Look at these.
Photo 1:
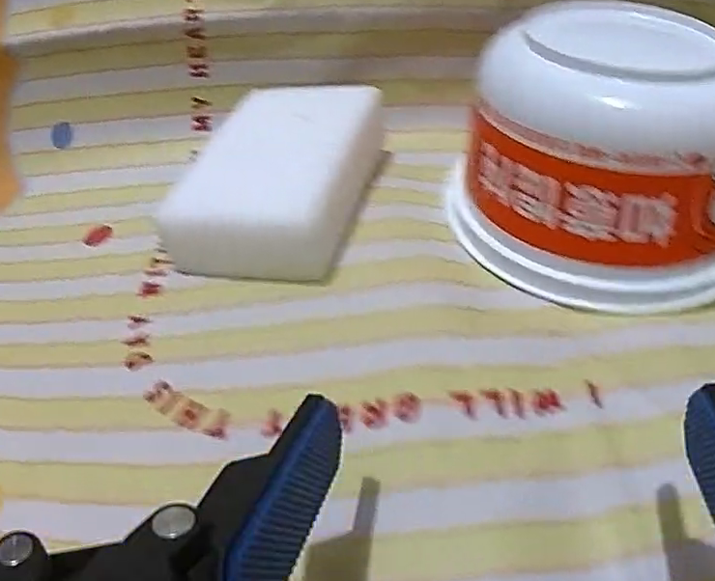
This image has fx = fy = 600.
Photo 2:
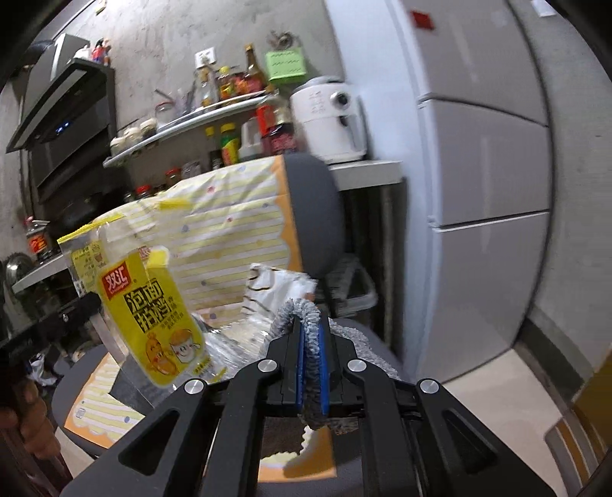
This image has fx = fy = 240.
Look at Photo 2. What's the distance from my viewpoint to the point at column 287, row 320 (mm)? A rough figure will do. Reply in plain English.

The point at column 287, row 320 is at a depth of 118mm.

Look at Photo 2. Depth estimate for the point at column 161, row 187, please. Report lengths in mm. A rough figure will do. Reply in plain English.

The picture puts the point at column 161, row 187 at a depth of 845mm.

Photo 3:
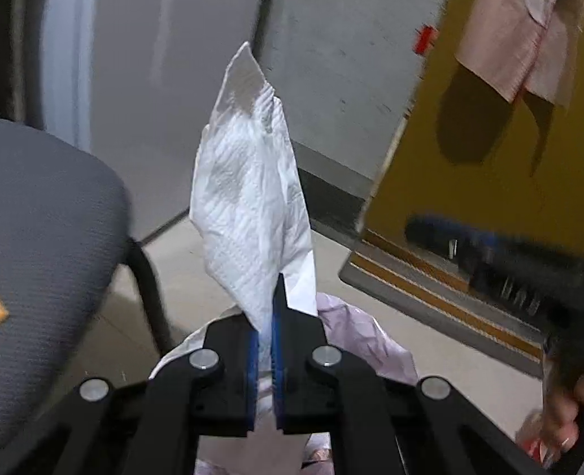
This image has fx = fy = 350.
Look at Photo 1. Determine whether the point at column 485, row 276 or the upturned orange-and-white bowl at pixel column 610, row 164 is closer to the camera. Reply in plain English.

Looking at the point at column 485, row 276 and the upturned orange-and-white bowl at pixel column 610, row 164, the camera sits closer to the upturned orange-and-white bowl at pixel column 610, row 164.

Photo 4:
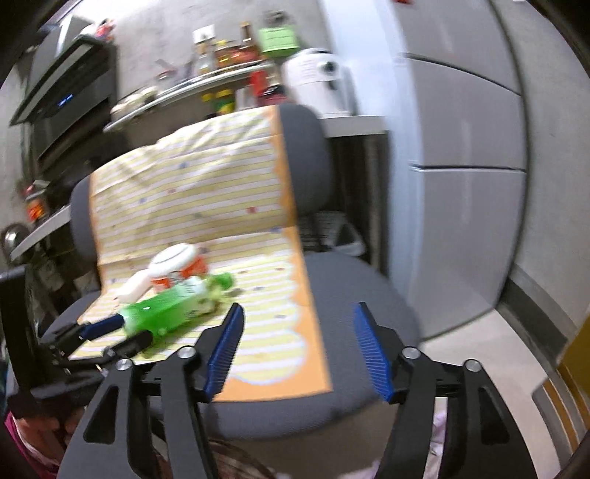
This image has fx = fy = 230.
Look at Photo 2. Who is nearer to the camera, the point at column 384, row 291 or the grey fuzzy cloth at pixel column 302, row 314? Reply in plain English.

Between the point at column 384, row 291 and the grey fuzzy cloth at pixel column 302, row 314, the one that comes first in depth is the grey fuzzy cloth at pixel column 302, row 314.

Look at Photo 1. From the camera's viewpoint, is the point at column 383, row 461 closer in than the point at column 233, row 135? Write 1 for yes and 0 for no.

1

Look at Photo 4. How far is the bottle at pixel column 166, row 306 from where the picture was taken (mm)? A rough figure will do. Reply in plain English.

From the lens, the bottle at pixel column 166, row 306 is about 285mm away.

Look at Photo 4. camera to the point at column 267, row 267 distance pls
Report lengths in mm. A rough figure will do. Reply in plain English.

Along the camera's viewing axis, the point at column 267, row 267 is 482mm out.

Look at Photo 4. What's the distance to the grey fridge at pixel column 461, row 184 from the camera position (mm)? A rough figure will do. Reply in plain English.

The grey fridge at pixel column 461, row 184 sits 446mm from the camera.

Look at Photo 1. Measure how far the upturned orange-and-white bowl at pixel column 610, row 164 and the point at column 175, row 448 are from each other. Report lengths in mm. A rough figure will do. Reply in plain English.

The estimated distance from the point at column 175, row 448 to the upturned orange-and-white bowl at pixel column 610, row 164 is 163mm.

